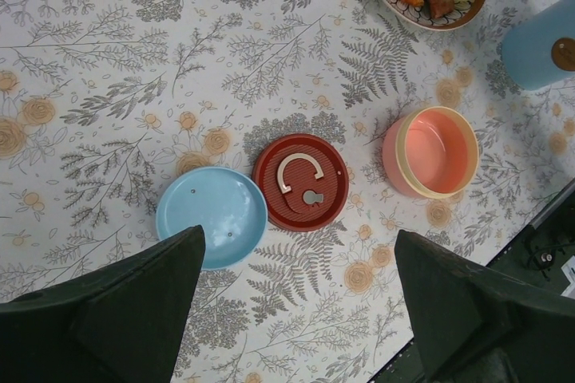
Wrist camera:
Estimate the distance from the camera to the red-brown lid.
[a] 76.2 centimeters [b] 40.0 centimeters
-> b
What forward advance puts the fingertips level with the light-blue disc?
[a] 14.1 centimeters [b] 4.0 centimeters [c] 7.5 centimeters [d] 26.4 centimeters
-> a
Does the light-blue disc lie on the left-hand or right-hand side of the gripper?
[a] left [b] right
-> a
